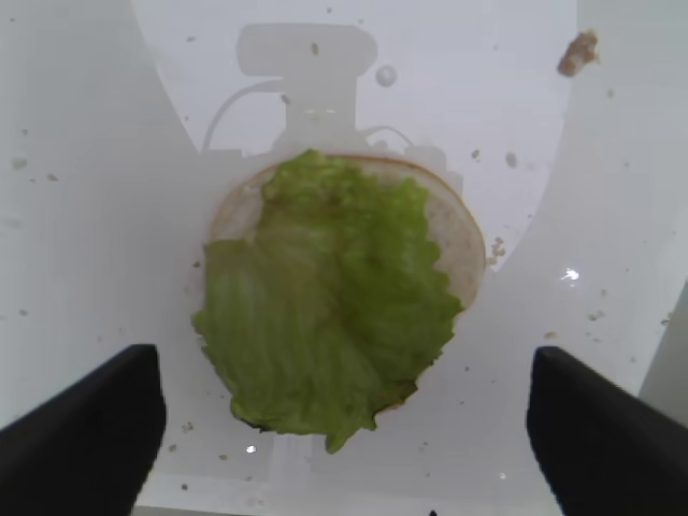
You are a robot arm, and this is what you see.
- From the camera, how far is point (251, 269)?
- 15.7 cm, roughly.
- From the camera, how far is point (373, 123)?
- 16.0 cm, roughly.
- From the camera, how far is point (444, 220)?
- 15.8 cm, roughly.
- From the camera, how far is point (286, 357)?
- 15.9 cm, roughly.
- From the camera, how far is point (134, 314)?
- 17.7 cm, roughly.
- From the camera, how far is point (619, 237)?
- 17.8 cm, roughly.
- Quick one: depth of point (388, 472)?
- Somewhere near 20.6 cm.
